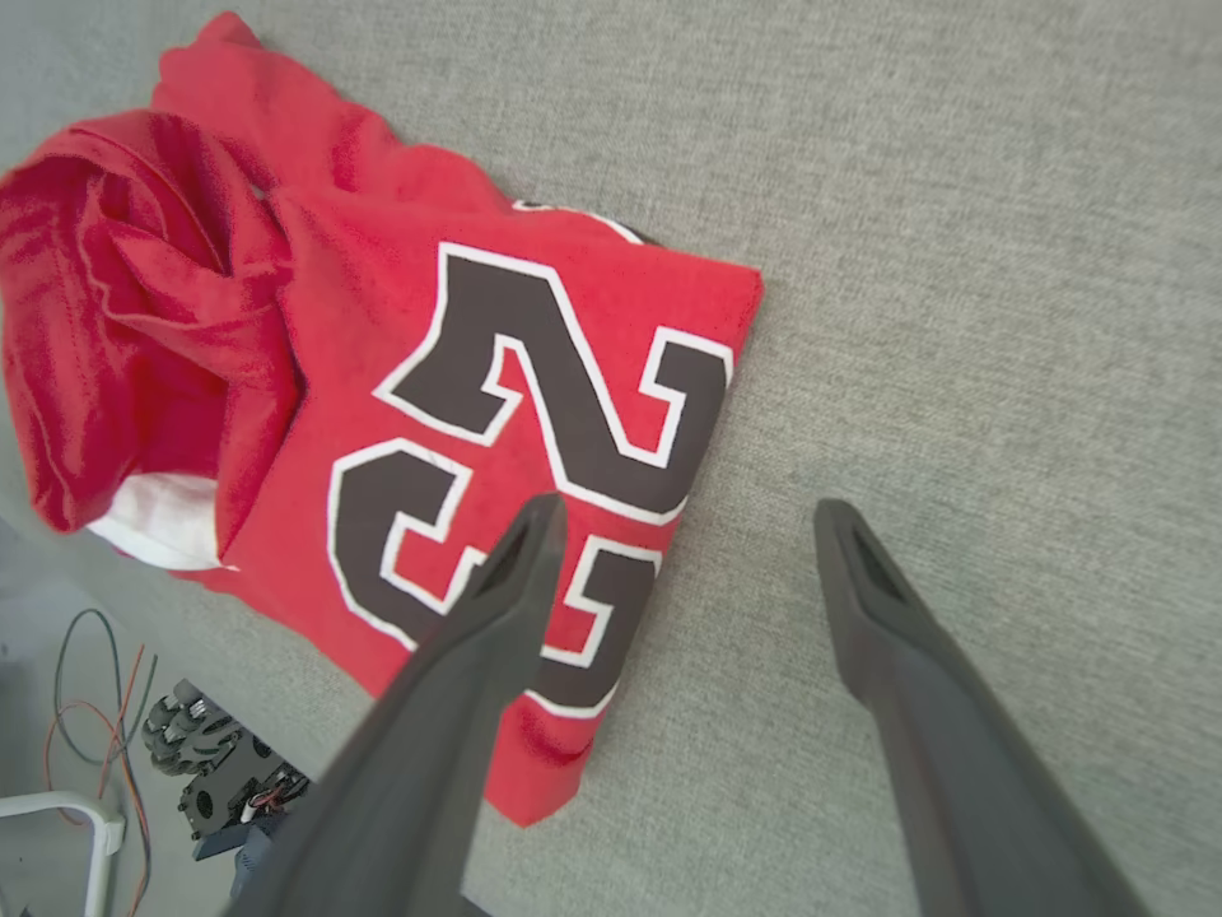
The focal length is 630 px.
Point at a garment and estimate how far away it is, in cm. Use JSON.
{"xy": [295, 307], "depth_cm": 15.7}
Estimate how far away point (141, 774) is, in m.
0.898
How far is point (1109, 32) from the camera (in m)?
0.117
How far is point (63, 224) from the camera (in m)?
0.159
